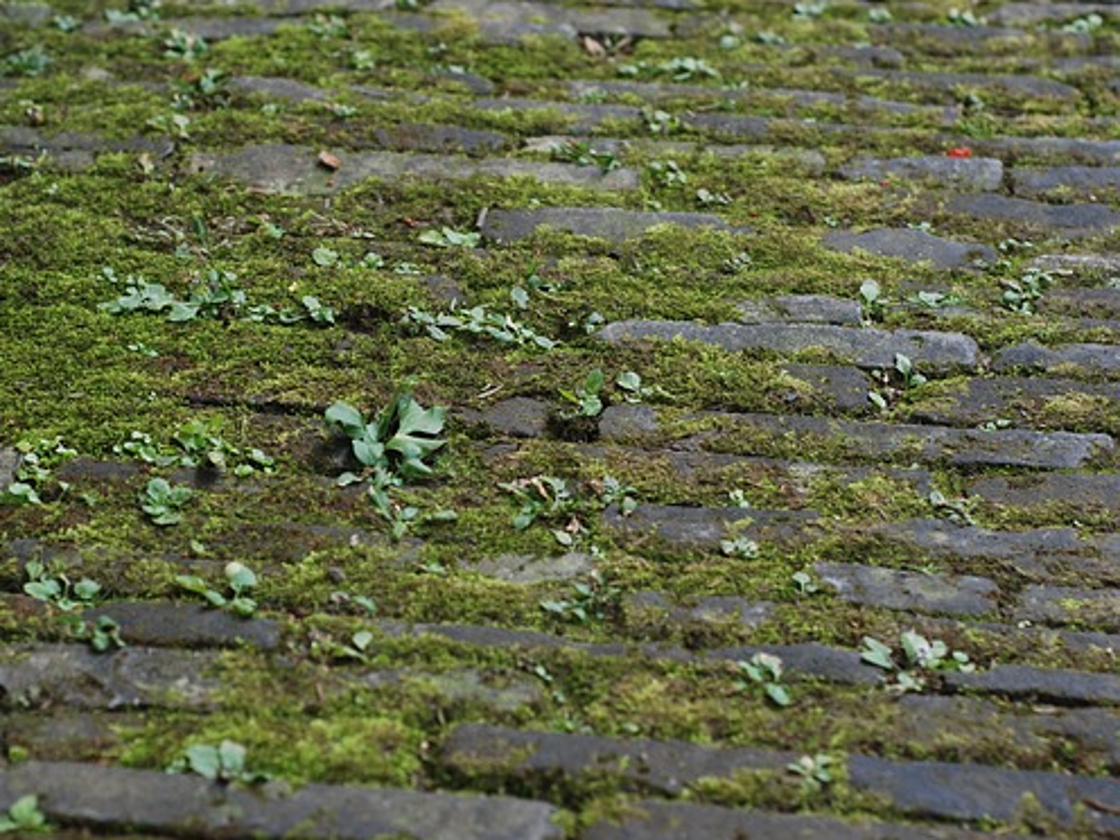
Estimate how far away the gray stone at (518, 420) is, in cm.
260.4
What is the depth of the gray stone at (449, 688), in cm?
210.0
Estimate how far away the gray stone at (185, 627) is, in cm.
218.9
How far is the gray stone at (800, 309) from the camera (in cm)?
285.5
